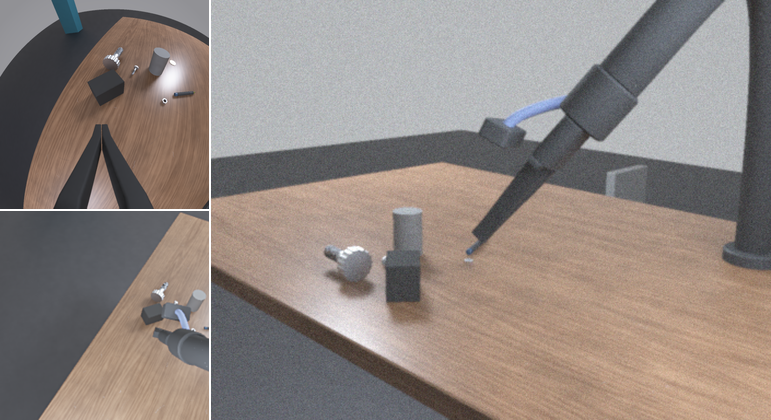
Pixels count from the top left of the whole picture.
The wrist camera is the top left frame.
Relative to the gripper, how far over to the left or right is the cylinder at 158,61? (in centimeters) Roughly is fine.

Should be 15cm to the right.

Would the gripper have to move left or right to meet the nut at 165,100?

Right, I think.

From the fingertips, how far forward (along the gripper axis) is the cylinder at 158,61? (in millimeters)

112mm forward.

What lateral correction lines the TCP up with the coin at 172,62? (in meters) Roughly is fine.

About 0.25m to the right.

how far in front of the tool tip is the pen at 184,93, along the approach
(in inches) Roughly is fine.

Approx. 4in.

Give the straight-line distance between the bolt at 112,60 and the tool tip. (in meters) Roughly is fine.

It's 0.19m.

